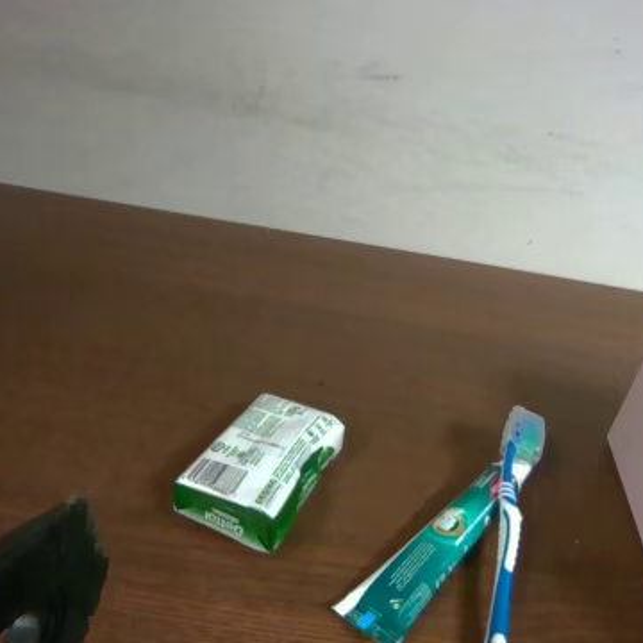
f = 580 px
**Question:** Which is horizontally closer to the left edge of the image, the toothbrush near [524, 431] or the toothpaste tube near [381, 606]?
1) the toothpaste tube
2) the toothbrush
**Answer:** 1) the toothpaste tube

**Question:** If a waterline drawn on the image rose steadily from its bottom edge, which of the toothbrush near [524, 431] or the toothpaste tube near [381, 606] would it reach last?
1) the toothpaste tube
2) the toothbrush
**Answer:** 2) the toothbrush

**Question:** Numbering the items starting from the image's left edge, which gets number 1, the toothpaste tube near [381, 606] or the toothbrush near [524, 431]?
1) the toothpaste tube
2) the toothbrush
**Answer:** 1) the toothpaste tube

